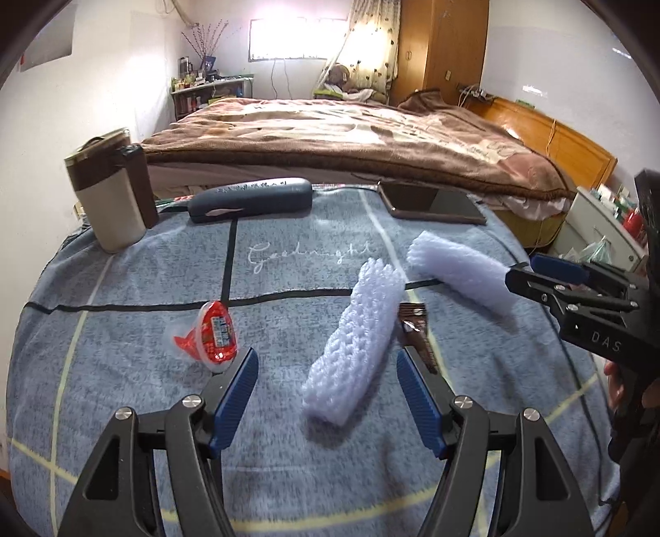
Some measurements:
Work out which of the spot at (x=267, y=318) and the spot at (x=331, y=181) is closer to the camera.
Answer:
the spot at (x=267, y=318)
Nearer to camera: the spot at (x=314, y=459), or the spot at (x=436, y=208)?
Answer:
the spot at (x=314, y=459)
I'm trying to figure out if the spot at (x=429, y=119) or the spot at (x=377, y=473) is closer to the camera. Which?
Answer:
the spot at (x=377, y=473)
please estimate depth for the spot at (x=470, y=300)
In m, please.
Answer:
0.204 m
